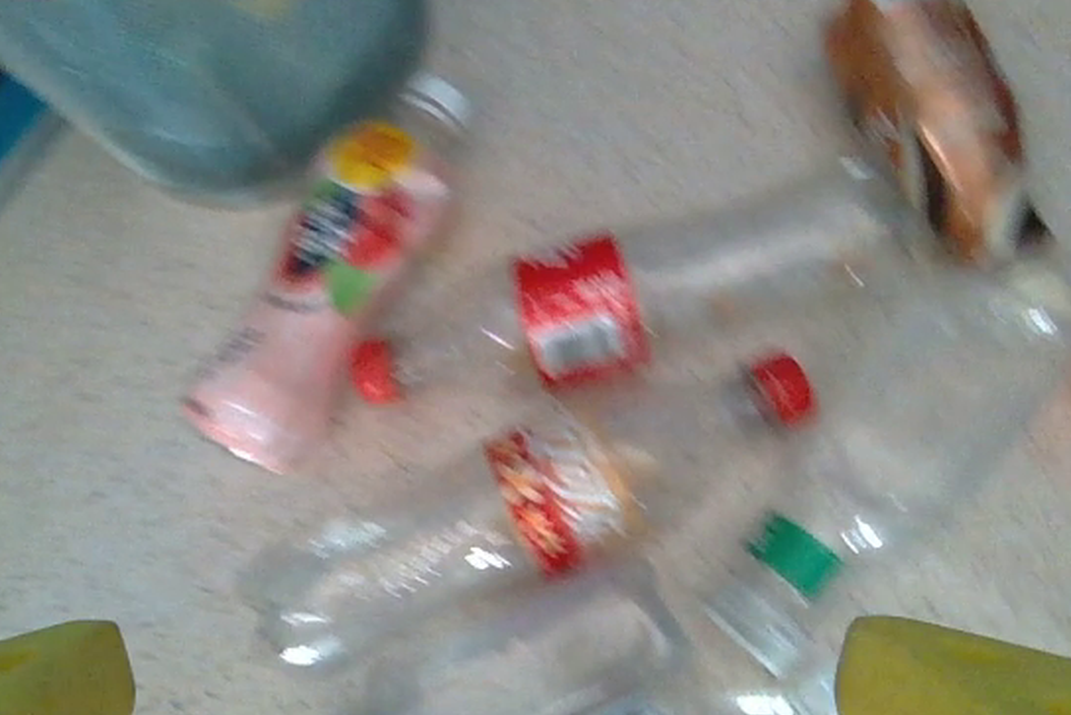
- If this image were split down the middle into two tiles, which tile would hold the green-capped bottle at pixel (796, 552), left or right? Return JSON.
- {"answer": "right"}
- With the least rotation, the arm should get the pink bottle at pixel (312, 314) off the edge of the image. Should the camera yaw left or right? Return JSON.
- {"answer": "right"}
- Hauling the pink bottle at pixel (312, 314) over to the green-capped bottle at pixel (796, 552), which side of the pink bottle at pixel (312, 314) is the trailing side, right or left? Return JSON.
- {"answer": "left"}
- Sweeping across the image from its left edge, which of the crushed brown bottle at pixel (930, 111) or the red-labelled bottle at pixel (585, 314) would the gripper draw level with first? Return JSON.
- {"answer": "the red-labelled bottle"}
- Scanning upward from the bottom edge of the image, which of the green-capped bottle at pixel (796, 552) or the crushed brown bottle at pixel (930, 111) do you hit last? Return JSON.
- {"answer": "the crushed brown bottle"}
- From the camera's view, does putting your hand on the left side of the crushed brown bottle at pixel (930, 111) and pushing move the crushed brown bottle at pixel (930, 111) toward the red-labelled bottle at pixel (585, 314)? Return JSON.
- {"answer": "no"}
